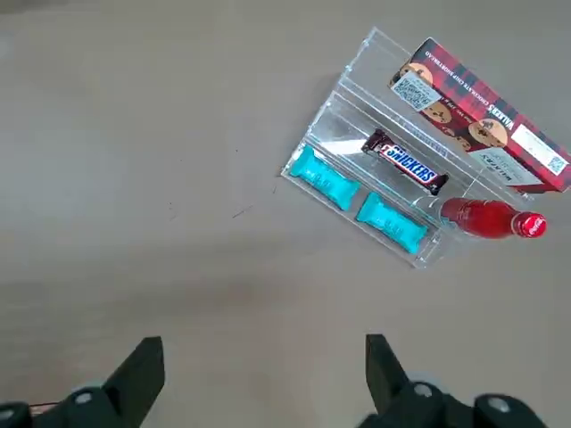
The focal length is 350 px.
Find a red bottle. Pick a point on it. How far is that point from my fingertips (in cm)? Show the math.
Where the fingertips would meet: at (267, 336), depth ≈ 15.6 cm
Red bottle: at (486, 218), depth ≈ 44.3 cm
Ahead = object depth - fingertip depth = 44.3 - 15.6 = 28.7 cm
Right of the fingertips ≈ 26.7 cm
Down from the fingertips ≈ -5.0 cm
Total distance = √(ahead² + right² + down²) = √(28.7² + 26.7² + (-5.0)²) = 39.5 cm
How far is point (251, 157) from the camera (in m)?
0.633
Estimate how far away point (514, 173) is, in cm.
43.5
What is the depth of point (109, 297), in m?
0.651
